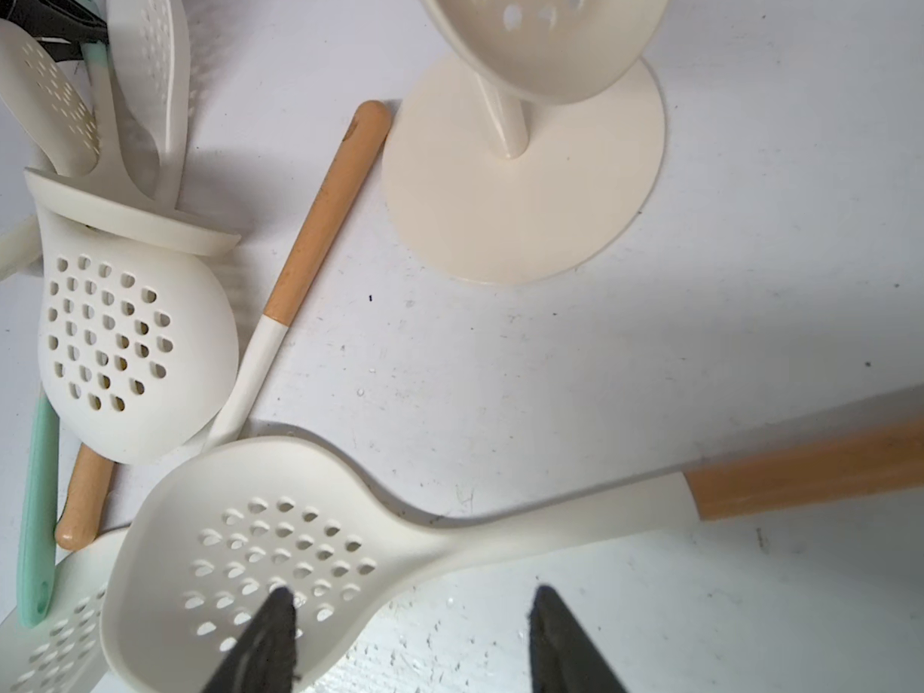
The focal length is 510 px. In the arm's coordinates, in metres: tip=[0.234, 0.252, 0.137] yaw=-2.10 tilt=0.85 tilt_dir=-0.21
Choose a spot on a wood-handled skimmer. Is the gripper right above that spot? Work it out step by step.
Wood-handled skimmer: at (245, 563)
Spot straight below the gripper: (510, 556)
Gap right in the image ≈ -0.114 m
Gap up in the image ≈ -0.005 m
Image right, in the arm's axes = (cos(yaw), sin(yaw)) = (cos(-2.10), sin(-2.10)) = (-0.505, -0.863)
Image up, in the arm's axes = (-sin(yaw), cos(yaw)) = (0.863, -0.505)
Move = gap right × image right + gap up × image up = -0.114 × (-0.505, -0.863) + (-0.005) × (0.863, -0.505) = (0.053, 0.101) m
Goal = tip + move = (0.234, 0.252) + (0.053, 0.101) = (0.287, 0.353) m
Distance to move = √(0.053² + 0.101²) = 0.114 m
Lined up (within 0.02 m)? 0.114 ≥ 0.02, so no
